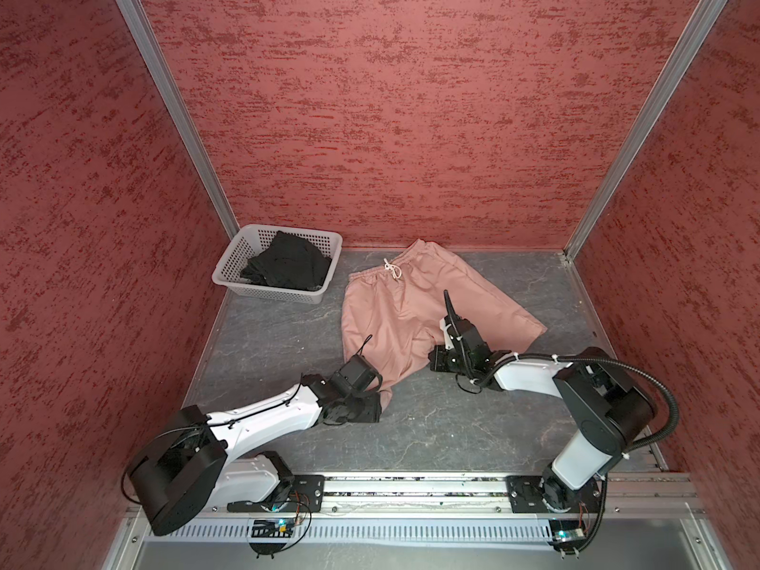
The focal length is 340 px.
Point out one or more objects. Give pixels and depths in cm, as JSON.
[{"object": "white plastic basket", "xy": [247, 241], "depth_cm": 116.0}, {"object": "black shorts", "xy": [279, 264], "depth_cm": 108.0}]
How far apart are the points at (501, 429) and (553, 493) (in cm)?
19.8
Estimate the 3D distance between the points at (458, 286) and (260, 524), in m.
0.81
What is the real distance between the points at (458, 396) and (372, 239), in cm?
61.6
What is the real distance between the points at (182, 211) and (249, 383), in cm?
49.4
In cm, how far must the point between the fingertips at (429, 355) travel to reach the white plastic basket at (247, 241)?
71.4
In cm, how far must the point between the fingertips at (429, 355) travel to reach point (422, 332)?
7.0
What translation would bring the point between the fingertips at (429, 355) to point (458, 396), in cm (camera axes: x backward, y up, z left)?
5.1, -9.7, -6.9
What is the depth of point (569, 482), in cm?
63.1
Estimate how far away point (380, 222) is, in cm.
117.4
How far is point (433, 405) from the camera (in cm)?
88.6
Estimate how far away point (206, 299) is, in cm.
103.8
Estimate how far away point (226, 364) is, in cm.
95.8
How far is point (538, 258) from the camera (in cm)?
121.9
